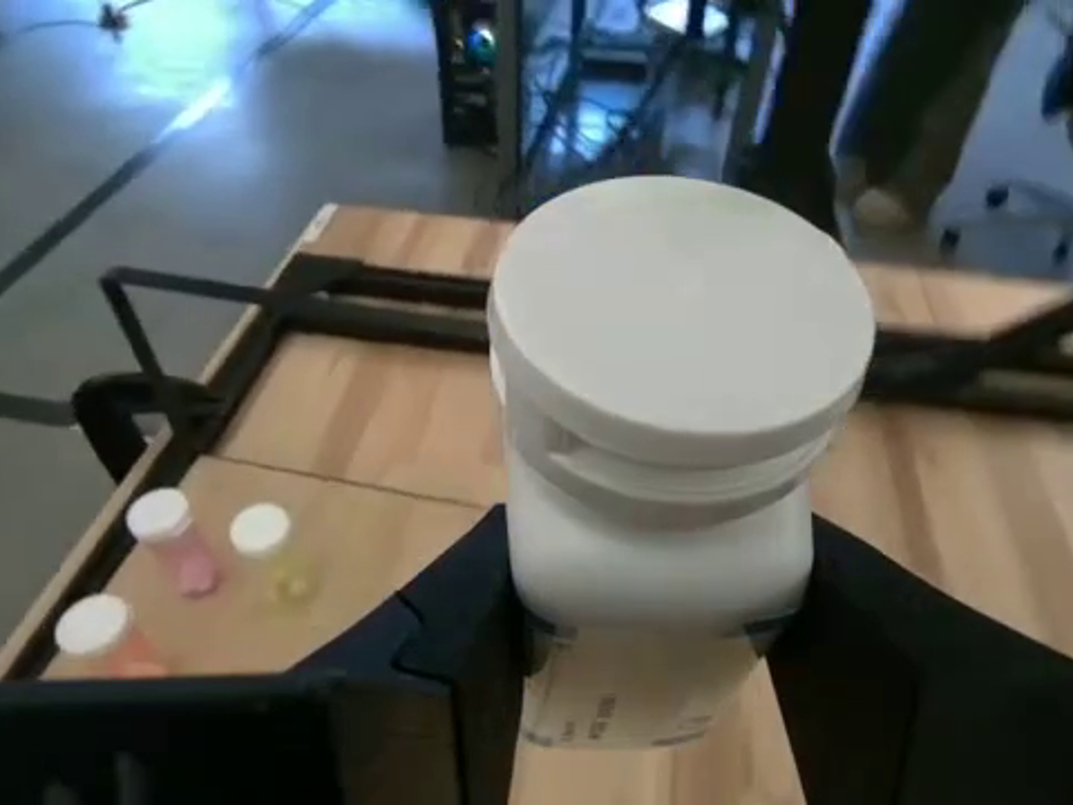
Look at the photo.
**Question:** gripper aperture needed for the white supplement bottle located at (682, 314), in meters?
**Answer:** 0.034 meters

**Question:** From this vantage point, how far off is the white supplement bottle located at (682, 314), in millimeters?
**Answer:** 69 millimeters

